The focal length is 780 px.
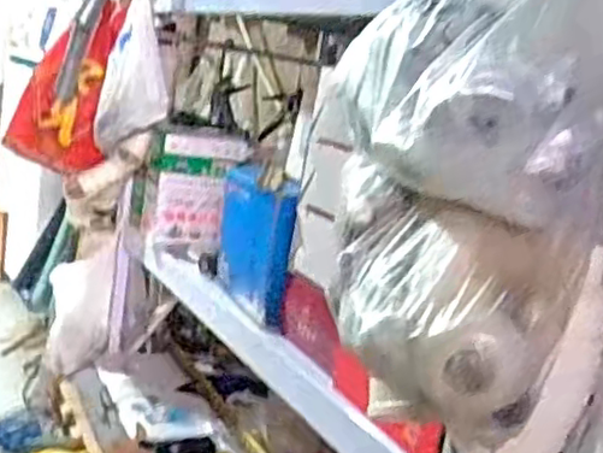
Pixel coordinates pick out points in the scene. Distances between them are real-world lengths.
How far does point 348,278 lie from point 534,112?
19.6 centimetres

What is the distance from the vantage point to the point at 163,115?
155.7 cm

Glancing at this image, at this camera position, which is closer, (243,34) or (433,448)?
(433,448)

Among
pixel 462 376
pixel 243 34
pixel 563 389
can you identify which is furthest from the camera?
pixel 243 34

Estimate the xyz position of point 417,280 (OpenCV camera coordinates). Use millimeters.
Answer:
(81, 37, 545)

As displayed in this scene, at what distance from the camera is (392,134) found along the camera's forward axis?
0.542 metres

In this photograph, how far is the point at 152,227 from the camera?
1564 millimetres

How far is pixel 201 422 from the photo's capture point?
150.0 centimetres

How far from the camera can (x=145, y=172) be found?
61.56 inches

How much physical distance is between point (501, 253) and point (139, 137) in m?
1.116

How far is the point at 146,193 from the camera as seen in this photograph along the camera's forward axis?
1573 mm

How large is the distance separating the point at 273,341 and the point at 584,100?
706mm

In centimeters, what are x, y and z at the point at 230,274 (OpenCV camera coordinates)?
(-11.0, 7.4, 122.8)

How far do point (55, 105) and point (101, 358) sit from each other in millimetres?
564

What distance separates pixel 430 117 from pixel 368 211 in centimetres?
15.6

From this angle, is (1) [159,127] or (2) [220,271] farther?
(1) [159,127]

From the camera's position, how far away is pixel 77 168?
65.59 inches

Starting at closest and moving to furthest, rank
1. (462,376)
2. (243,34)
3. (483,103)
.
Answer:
(483,103) < (462,376) < (243,34)

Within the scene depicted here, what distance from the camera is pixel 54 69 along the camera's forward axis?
1619 mm

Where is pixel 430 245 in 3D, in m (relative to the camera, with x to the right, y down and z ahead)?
(0.093, 0.013, 0.563)

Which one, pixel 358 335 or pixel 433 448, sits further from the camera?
pixel 433 448

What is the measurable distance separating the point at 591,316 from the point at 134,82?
45.70 inches

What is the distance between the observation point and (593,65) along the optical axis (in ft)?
1.605
